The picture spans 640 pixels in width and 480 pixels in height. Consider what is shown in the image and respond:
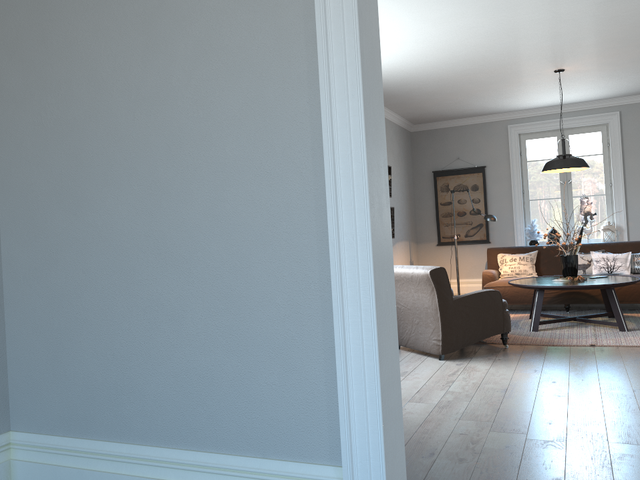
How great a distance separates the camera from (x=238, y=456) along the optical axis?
81.2 inches

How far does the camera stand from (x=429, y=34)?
4924 millimetres

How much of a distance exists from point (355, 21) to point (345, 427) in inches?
50.1

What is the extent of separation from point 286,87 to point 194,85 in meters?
0.37

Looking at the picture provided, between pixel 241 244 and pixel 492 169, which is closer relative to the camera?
pixel 241 244

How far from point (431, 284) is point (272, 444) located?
3.19 m

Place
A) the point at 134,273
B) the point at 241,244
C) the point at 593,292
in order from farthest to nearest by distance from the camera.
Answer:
the point at 593,292 > the point at 134,273 > the point at 241,244

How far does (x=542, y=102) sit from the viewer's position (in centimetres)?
795

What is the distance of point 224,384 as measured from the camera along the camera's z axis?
2.09 meters

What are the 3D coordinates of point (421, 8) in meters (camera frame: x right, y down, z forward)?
(0.74, -1.70, 4.34)

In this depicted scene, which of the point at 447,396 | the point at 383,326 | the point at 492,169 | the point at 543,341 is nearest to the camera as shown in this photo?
the point at 383,326

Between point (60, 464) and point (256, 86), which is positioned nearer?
point (256, 86)

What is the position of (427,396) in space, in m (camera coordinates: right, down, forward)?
(0.72, 1.04, 3.95)

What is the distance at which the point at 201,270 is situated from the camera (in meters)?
2.12

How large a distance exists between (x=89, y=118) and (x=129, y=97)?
0.21 metres

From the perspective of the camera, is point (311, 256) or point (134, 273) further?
point (134, 273)

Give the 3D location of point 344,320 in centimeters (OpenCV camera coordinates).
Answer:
(8, 25, 187)

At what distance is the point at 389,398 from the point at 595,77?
6125mm

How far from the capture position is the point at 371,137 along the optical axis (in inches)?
74.8

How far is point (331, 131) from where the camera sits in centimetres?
186

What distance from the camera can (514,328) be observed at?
6.32 meters

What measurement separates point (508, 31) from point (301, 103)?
3676 millimetres

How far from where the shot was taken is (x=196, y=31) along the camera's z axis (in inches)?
82.6
